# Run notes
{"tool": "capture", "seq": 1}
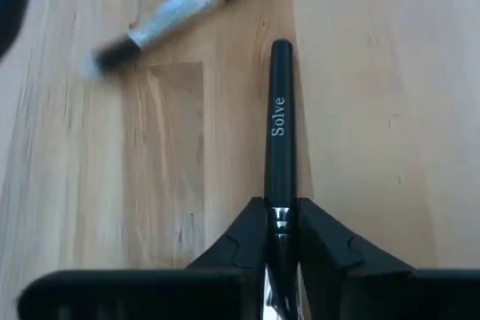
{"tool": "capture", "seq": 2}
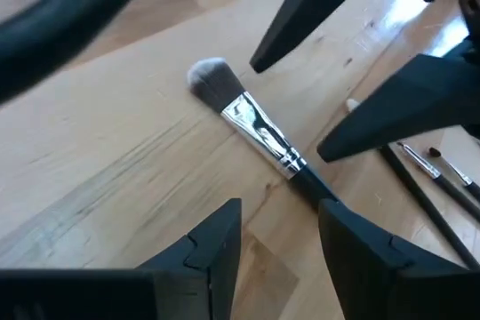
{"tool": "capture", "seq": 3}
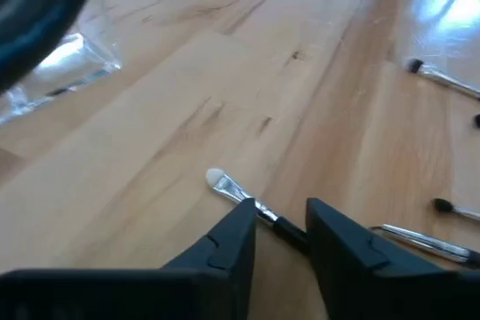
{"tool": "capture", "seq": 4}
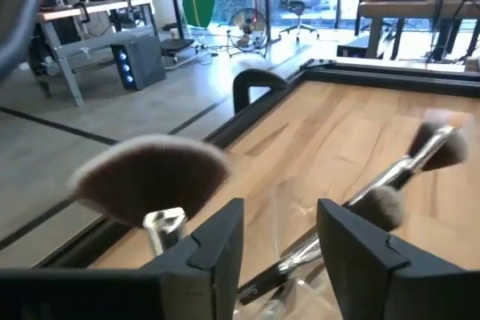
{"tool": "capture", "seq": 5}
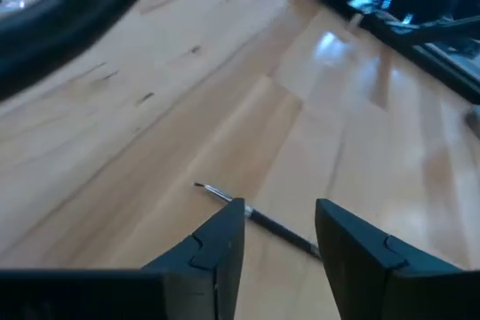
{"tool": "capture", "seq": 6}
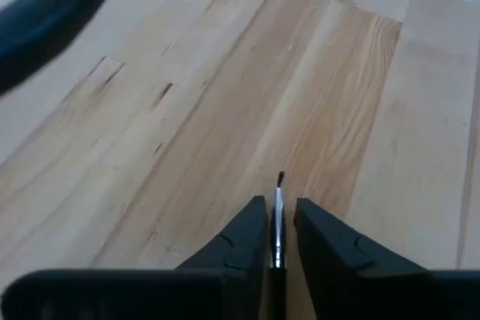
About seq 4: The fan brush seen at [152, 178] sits 14cm from the camera.
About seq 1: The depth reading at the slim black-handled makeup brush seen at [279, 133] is 10cm.
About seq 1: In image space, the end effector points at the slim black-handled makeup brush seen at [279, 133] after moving up.
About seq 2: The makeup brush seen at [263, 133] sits 5cm from the gripper's fingertips.
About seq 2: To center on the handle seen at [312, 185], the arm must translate right.
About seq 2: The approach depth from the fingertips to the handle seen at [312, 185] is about 3cm.
